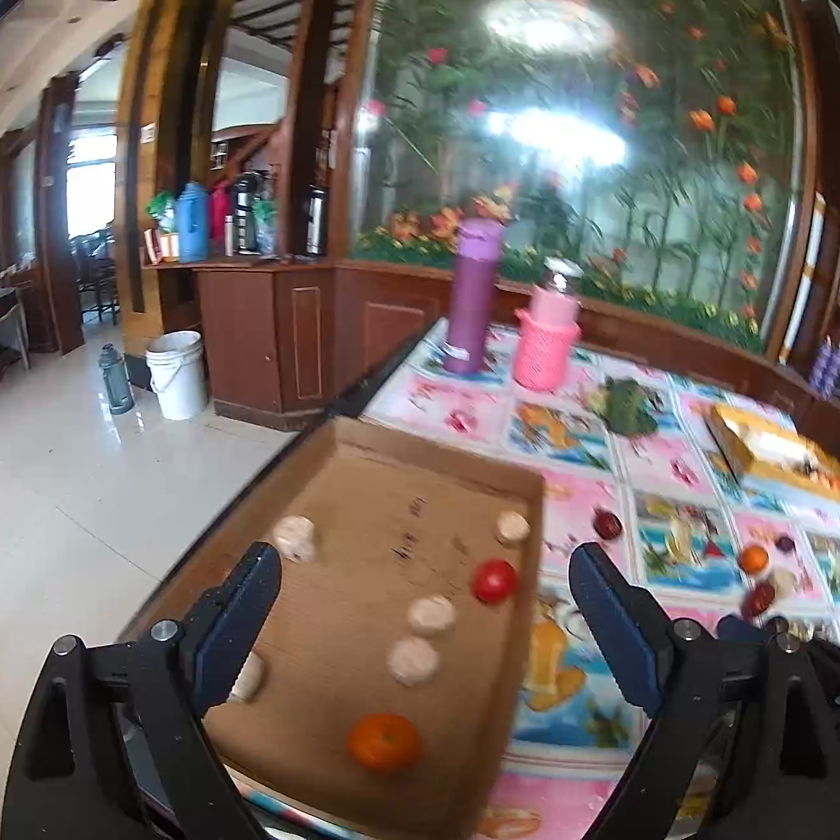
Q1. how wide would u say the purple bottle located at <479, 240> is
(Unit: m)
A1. In reality, the purple bottle located at <479, 240> is 0.055 m wide.

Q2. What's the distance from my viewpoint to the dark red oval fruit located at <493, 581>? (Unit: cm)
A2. The dark red oval fruit located at <493, 581> lies at roughly 25.1 cm from the camera.

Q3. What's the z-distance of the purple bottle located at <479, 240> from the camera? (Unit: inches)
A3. The distance between the lens and the purple bottle located at <479, 240> is 18.6 in.

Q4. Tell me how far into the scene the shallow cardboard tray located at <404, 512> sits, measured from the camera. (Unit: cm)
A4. The z-distance from the camera to the shallow cardboard tray located at <404, 512> is 32.8 cm.

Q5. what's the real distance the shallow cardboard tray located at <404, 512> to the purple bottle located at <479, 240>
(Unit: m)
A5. The segment joining the shallow cardboard tray located at <404, 512> and the purple bottle located at <479, 240> has a length of 0.360 m.

